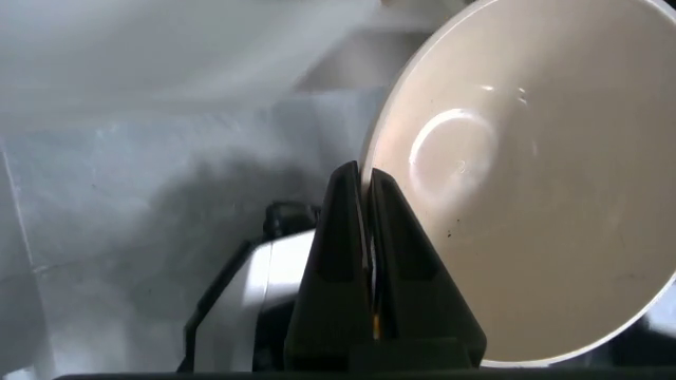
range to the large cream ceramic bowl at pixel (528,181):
0.184 meters.
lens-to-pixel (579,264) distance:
0.165 meters.
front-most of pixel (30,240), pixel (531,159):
Pixel (531,159).
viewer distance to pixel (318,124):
0.798 meters.
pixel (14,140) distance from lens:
0.574 meters.
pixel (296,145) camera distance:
0.778 meters.
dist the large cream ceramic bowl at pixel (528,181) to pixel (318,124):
0.651 meters.
